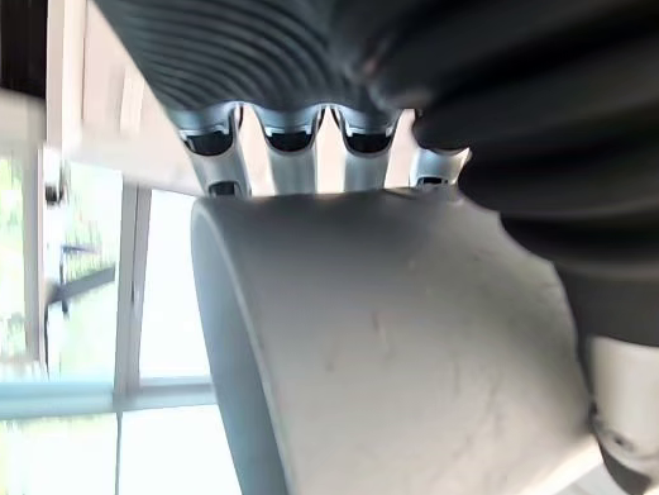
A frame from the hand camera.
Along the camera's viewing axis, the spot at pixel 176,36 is 7.3cm out.
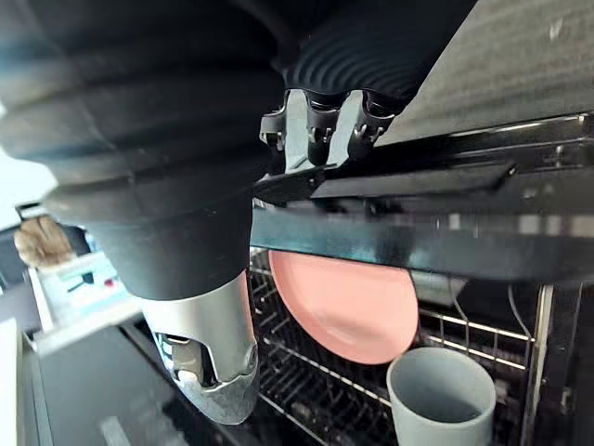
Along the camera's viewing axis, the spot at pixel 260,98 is 5.4cm out.
